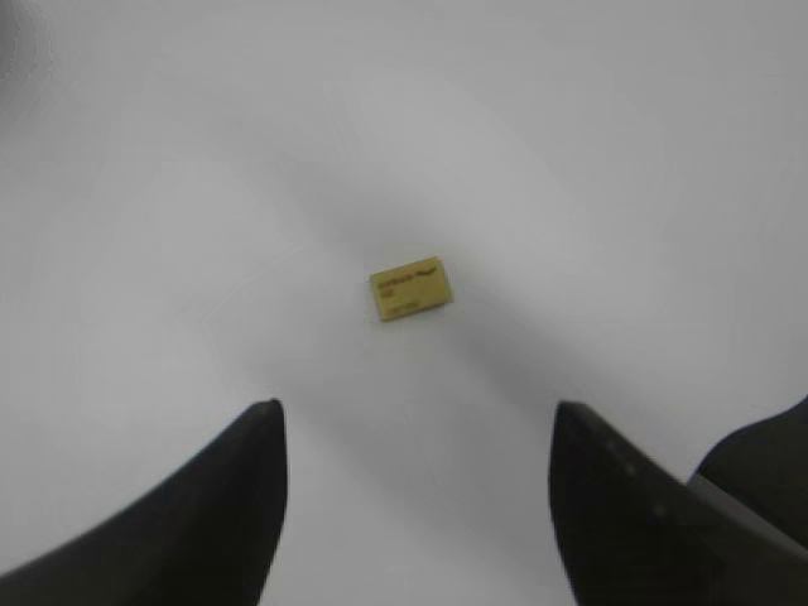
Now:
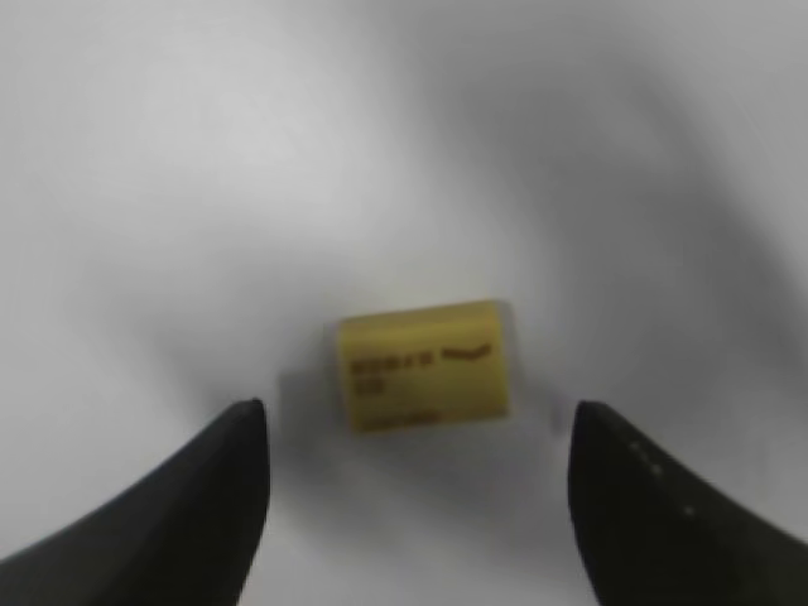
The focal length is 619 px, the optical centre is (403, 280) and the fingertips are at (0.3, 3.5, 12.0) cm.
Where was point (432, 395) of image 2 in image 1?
[415, 292]
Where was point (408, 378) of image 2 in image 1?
[403, 286]
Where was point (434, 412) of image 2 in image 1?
[418, 301]
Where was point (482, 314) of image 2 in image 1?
[429, 259]
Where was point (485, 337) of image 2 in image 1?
[432, 265]
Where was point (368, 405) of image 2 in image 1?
[387, 303]
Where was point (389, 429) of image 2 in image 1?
[398, 318]
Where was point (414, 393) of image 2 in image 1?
[407, 293]
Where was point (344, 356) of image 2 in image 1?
[374, 281]
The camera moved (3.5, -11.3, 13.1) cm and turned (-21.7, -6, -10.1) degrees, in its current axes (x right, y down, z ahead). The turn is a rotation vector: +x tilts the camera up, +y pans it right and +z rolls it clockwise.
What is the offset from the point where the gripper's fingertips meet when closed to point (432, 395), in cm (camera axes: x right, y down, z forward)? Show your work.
Match in image 1: (415, 292)
Lens distortion: small
With the camera's turn undone = (415, 292) rotated by (21.7, 6, 10.1) degrees = (503, 56)
Disparity in y = 56 - 395 = -339 px
Pixels from centre = 56 - 280 = -224 px
Depth = (focal length * move down - pixels from centre * move ahead) / disparity = (619 * (-11.3) - (-224) * 13.1) / (-339) = (-6994.7 - (-2934.4)) / (-339) = -4060.3 / (-339) = 12.0 cm
Right of the camera = (x - centre x) * depth / focal length = (432 - 403) * 12.0 / 619 = 0.6 cm
Down from the camera = (y - centre y) * depth / focal length = (395 - 280) * 12.0 / 619 = 2.2 cm
Offset = (right, down, depth) - fingertips = (0.6, 2.2, 12.0) - (0.3, 3.5, 12.0) = (0.3, -1.3, 0.0) cm
Is that point where the fingertips would close? maybe
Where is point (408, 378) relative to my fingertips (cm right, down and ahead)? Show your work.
Match in image 1: (403, 286)
Lens distortion: small
With the camera's turn undone = (403, 286) rotated by (21.7, 6, 10.1) degrees = (492, 47)
Disparity in y = 47 - 378 = -331 px
Pixels from centre = 47 - 280 = -233 px
Depth = (focal length * move down - pixels from centre * move ahead) / disparity = (619 * (-11.3) - (-233) * 13.1) / (-331) = (-6994.7 - (-3052.3)) / (-331) = -3942.4 / (-331) = 11.9 cm
Right of the camera = (x - centre x) * depth / focal length = (408 - 403) * 11.9 / 619 = 0.1 cm
Down from the camera = (y - centre y) * depth / focal length = (378 - 280) * 11.9 / 619 = 1.9 cm
Offset = (right, down, depth) - fingertips = (0.1, 1.9, 11.9) - (0.3, 3.5, 12.0) = (-0.2, -1.6, -0.1) cm
Is that point where the fingertips would close? maybe
